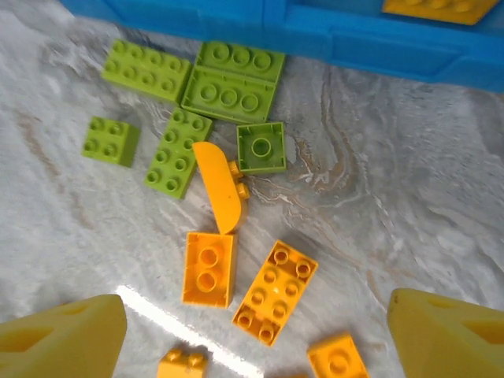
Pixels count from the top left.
Question: If y grows downward from the top of the photo, does the lime green brick at <170, 172> have a smaller y than the orange brick at <210, 256>?
Answer: Yes

Question: Would the claim 'the orange brick at <210, 256> sits to the left of the small green lego at <111, 142> from the camera's view' be a mistake?
Answer: Yes

Question: Which vertical edge of the frame is the closest one to the lime green brick at <170, 172>, left or right?
Answer: Left

